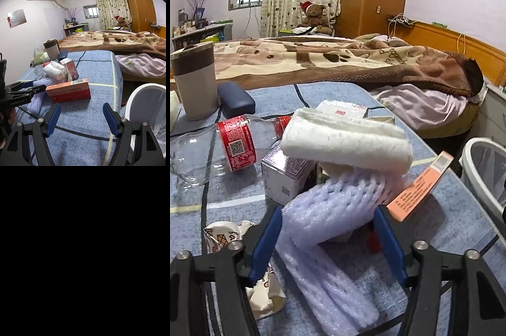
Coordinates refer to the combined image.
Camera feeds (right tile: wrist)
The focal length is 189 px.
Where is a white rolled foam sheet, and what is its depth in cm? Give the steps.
Pixel: (346, 140)
Edges: (284, 130), (412, 150)
Size in the image = √((412 − 284)² + (150 − 130)²) = 130 px
Physical size ≈ 10.0 cm
Distance from the camera = focal length × physical size / size in the image = 189 × 10.0 / 130 = 14.5 cm
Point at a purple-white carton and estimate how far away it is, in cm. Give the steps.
Pixel: (284, 174)
Edges: (261, 161), (303, 187)
Size in the image = √((303 − 261)² + (187 − 161)²) = 49 px
Physical size ≈ 4.2 cm
Distance from the camera = focal length × physical size / size in the image = 189 × 4.2 / 49 = 16.2 cm
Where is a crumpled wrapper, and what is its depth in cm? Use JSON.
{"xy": [223, 235], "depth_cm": 12.3}
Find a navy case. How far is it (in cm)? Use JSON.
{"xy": [235, 99], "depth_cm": 29.9}
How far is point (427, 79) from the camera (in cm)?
67.7
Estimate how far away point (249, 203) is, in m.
0.176
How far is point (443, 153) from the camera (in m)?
0.171
